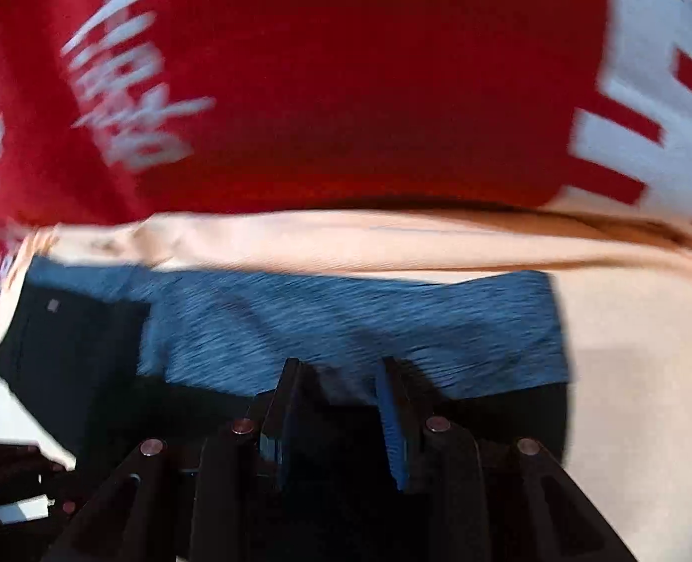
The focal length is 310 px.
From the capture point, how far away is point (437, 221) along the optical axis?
0.608ft

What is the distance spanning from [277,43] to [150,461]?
0.570 feet

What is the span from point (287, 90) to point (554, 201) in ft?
0.566

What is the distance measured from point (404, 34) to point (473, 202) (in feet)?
0.371

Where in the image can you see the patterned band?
(346, 320)

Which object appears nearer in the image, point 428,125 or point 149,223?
point 428,125

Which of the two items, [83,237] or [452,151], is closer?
[452,151]

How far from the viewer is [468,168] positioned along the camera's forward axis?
159 millimetres

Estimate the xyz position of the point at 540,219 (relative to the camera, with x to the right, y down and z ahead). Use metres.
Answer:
(0.128, -0.042, 0.171)

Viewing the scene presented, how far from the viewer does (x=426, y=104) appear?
0.430 feet

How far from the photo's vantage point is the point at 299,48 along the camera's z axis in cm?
11.5

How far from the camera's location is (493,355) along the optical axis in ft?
0.442

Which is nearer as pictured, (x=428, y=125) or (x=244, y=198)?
(x=428, y=125)

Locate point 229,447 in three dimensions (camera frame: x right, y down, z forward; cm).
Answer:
(-3.1, 4.5, 7.0)

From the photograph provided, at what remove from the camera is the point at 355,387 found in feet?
0.443

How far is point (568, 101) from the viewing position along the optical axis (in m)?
0.103

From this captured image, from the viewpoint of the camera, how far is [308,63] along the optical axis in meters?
0.122

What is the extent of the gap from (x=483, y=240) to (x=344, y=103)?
0.111m
